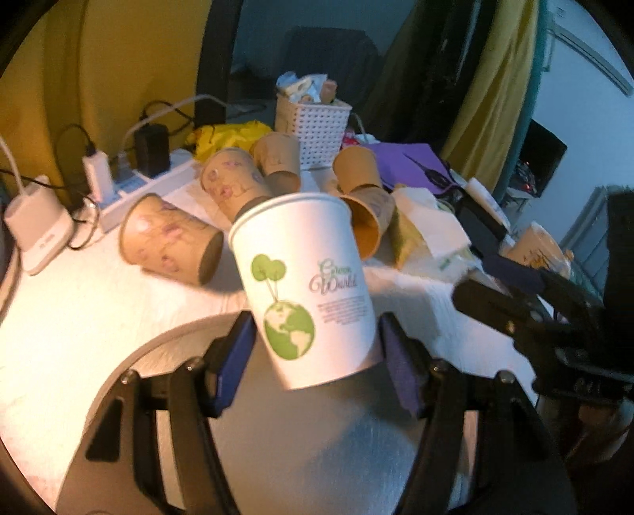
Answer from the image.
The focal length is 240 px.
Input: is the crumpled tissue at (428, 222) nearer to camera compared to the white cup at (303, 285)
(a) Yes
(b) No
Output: (b) No
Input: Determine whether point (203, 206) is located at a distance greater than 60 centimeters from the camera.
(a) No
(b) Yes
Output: (a) No
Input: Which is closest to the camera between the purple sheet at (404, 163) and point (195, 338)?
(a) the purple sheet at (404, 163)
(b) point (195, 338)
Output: (b) point (195, 338)
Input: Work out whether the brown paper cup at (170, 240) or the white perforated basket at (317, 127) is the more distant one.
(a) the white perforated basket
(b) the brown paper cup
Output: (a) the white perforated basket
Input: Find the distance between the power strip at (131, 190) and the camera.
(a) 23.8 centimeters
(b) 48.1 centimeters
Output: (a) 23.8 centimeters
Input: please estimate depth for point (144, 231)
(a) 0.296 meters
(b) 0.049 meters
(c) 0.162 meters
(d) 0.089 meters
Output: (c) 0.162 meters
